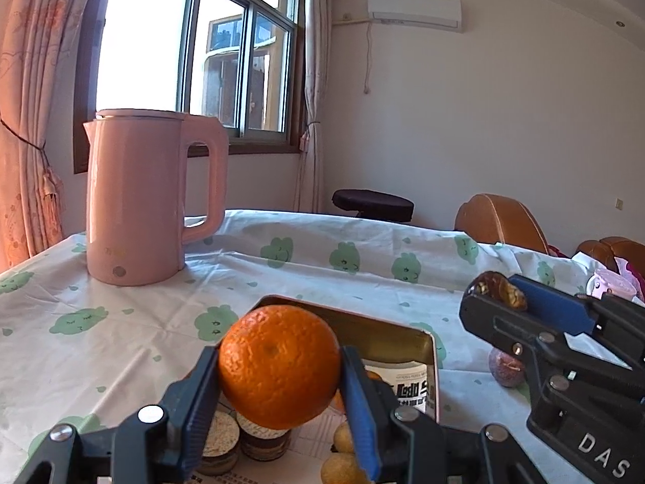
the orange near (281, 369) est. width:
42 millimetres
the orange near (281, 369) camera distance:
98 millimetres
